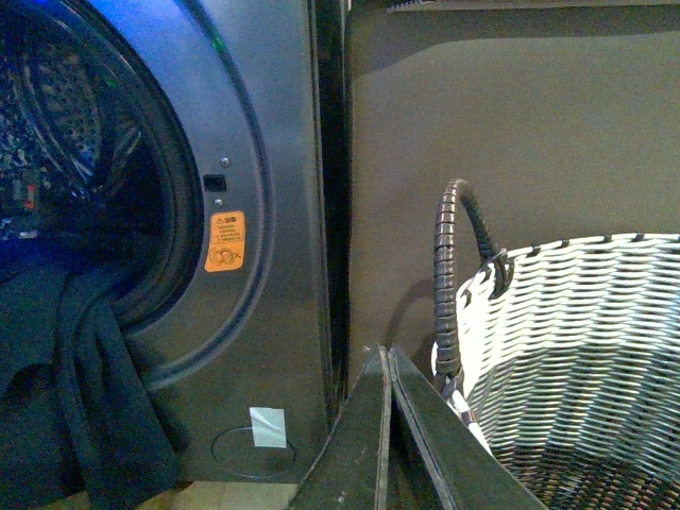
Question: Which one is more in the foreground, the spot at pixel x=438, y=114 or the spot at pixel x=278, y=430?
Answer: the spot at pixel x=438, y=114

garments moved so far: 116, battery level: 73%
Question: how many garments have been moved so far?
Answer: 116 garments

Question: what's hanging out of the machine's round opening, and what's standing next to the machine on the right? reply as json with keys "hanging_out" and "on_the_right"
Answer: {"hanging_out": "dark cloth", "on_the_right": "woven basket"}

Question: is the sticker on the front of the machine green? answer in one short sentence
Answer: no, the sticker is orange.

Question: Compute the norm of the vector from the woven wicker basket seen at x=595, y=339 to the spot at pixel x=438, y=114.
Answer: 27.9cm

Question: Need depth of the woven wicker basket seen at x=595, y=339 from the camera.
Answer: 42.2cm

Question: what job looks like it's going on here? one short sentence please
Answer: it looks like laundry is being moved between the washing machine and the basket.

